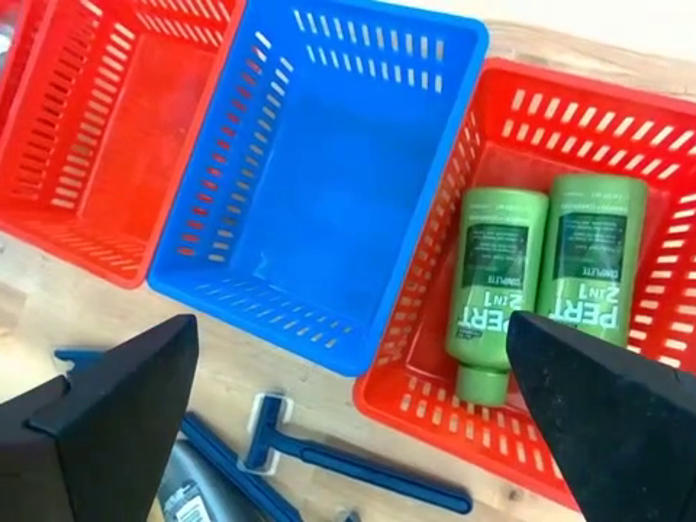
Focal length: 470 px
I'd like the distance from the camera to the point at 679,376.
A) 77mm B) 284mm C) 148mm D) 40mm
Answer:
A
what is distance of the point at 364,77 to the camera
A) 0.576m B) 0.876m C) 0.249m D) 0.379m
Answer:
C
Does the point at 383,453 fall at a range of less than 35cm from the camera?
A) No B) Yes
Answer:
B
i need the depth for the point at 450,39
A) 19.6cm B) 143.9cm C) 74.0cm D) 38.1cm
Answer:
A
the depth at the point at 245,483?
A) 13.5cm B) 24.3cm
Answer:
B
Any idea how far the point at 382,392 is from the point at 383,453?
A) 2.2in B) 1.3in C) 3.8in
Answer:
A
